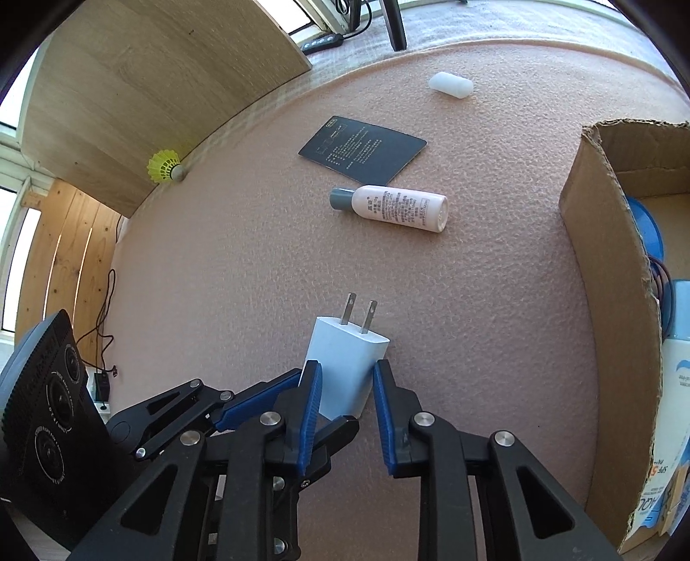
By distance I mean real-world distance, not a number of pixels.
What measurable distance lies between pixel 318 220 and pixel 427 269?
83 mm

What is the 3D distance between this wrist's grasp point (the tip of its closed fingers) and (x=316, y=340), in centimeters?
2.3

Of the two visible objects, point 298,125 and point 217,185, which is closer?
point 298,125

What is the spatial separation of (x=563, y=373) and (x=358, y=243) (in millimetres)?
139

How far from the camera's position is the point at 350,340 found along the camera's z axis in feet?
0.390

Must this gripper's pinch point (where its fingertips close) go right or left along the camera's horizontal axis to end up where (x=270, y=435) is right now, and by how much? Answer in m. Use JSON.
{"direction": "left", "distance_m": 0.024}

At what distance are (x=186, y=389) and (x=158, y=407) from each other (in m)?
0.022

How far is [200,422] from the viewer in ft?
0.379

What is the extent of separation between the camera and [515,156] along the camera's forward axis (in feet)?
0.395

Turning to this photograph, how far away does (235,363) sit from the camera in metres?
0.192

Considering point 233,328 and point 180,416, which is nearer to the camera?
point 180,416

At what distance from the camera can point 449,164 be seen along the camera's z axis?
0.460 feet

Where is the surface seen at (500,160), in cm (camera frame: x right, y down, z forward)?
(9.3, -8.4, 12.5)

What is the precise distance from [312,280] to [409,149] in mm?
109

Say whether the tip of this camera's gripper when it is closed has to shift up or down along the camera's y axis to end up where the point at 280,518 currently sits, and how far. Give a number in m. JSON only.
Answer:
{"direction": "down", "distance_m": 0.045}

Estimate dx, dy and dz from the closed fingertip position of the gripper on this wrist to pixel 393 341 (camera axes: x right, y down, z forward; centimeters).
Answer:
(2.4, -1.4, 1.1)

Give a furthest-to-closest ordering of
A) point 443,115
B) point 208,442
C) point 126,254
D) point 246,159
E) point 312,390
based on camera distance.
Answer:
point 126,254 > point 246,159 > point 443,115 > point 312,390 > point 208,442

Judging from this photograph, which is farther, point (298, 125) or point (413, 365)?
point (298, 125)

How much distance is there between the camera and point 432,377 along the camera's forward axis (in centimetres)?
12.7

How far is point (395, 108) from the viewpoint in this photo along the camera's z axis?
16.6 cm

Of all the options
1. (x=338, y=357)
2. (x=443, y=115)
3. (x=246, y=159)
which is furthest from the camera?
(x=246, y=159)

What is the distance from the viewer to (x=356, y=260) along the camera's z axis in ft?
0.519

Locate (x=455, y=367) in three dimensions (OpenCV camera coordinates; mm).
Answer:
(55, 34, 123)

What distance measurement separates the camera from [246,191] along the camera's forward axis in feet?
0.742

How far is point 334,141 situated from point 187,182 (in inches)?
10.17

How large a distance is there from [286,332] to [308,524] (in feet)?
0.475

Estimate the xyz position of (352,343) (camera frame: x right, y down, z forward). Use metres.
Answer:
(0.003, 0.020, 0.118)
